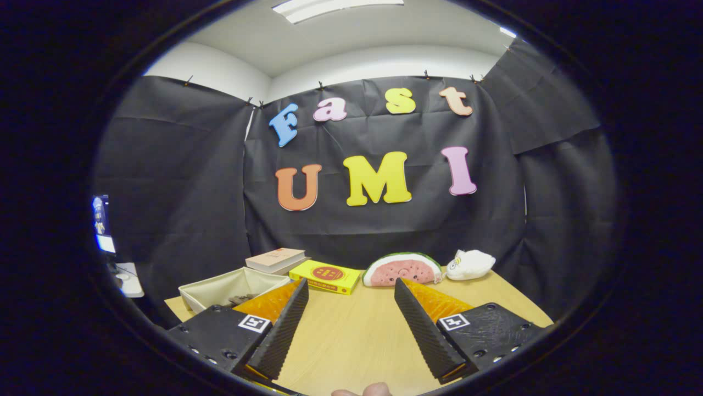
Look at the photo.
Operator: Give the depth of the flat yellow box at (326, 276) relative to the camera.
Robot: Estimated at 61.5 centimeters.
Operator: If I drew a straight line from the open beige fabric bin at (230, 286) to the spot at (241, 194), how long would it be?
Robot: Looks like 92.8 centimeters.
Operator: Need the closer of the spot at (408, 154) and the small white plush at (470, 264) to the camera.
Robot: I'd say the small white plush at (470, 264).
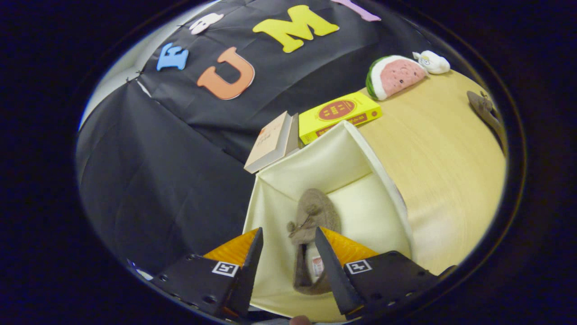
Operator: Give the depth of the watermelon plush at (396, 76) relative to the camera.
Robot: Estimated at 28.7 centimeters.
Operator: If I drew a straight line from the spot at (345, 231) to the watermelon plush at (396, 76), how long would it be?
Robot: Looks like 53.3 centimeters.
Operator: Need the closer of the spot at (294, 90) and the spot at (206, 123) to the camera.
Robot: I'd say the spot at (294, 90).
